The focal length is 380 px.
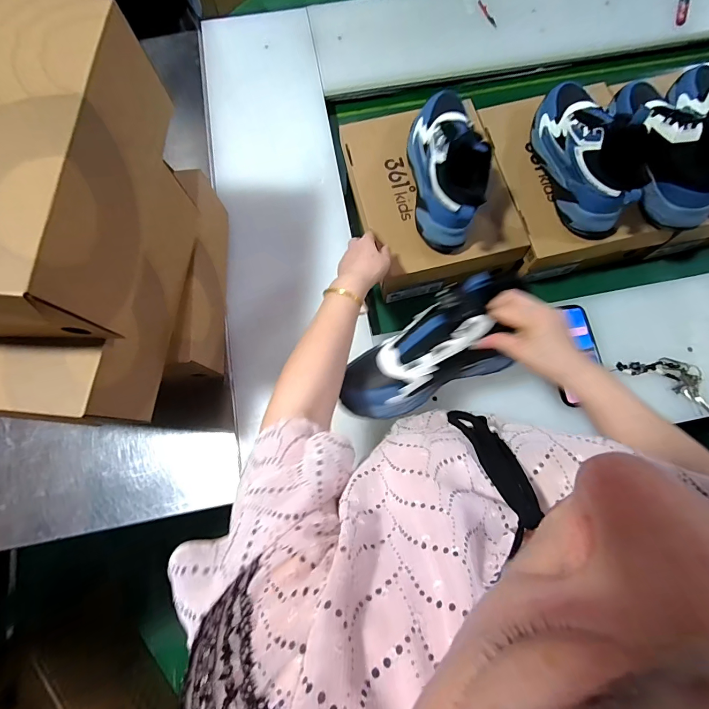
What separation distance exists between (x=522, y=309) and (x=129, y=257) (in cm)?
43.5

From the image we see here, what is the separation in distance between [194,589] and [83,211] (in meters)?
0.320

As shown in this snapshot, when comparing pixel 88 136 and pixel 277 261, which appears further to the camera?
pixel 277 261

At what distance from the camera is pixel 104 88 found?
35.4 cm

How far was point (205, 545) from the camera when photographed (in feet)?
0.834

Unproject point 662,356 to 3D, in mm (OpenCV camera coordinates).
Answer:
(527, 3, 625)

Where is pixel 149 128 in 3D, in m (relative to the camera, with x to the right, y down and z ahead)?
(-0.229, -0.254, 0.424)

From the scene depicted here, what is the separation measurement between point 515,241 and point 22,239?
2.018ft

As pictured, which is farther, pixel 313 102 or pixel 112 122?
pixel 313 102

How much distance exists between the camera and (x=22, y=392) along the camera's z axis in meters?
0.399

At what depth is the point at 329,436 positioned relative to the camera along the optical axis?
0.294 m

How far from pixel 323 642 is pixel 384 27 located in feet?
3.466

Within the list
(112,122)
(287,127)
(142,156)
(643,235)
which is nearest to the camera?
(112,122)

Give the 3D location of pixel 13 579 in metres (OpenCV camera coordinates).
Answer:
(-1.056, 0.695, 1.251)

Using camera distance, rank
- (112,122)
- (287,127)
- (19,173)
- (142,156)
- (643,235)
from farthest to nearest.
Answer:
(287,127), (643,235), (142,156), (112,122), (19,173)

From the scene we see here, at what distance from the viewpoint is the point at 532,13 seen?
0.801 meters

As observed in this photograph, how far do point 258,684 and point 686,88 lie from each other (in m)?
0.956

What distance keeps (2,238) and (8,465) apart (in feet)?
1.605

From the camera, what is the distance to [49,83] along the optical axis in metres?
0.331

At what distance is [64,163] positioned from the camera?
319mm

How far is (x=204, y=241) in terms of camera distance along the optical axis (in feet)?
1.930

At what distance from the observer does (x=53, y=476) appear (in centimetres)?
61.3

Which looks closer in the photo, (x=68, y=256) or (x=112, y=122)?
(x=68, y=256)
